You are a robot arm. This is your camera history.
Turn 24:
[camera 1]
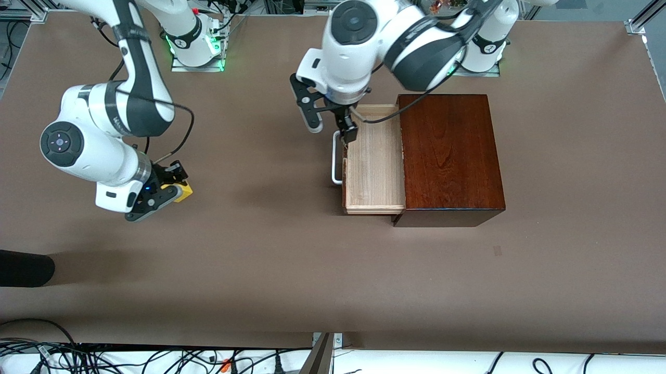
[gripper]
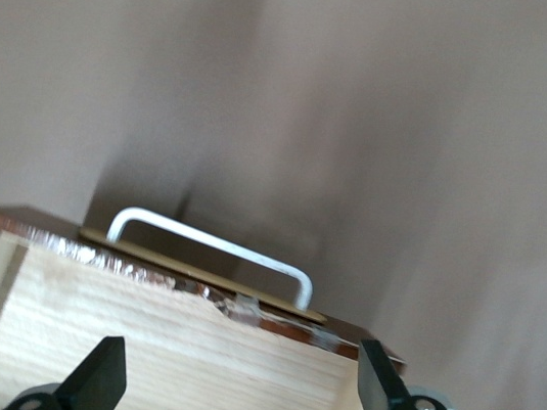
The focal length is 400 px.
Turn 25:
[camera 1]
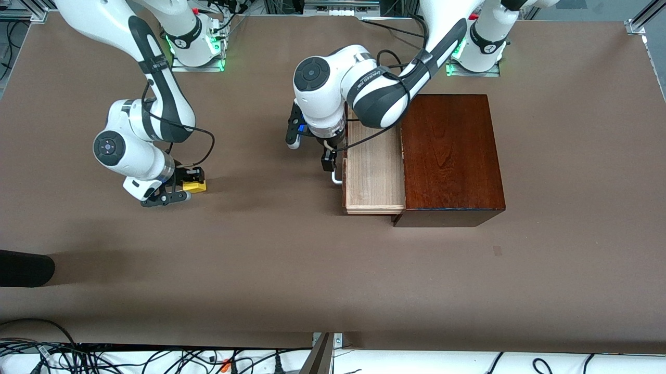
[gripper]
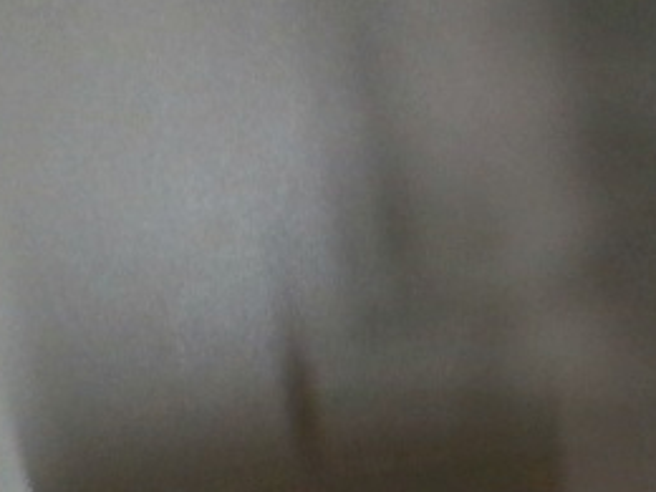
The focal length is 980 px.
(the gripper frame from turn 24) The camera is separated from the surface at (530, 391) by 531mm.
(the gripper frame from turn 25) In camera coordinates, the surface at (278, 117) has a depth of 317mm.
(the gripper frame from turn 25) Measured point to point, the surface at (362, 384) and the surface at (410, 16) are 119mm apart.
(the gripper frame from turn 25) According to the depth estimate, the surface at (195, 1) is 316mm from the camera.
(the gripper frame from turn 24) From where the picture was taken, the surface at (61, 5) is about 417mm away.
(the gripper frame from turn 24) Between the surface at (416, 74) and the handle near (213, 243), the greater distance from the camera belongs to the surface at (416, 74).
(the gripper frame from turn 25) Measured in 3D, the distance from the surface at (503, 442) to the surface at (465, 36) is 133mm.
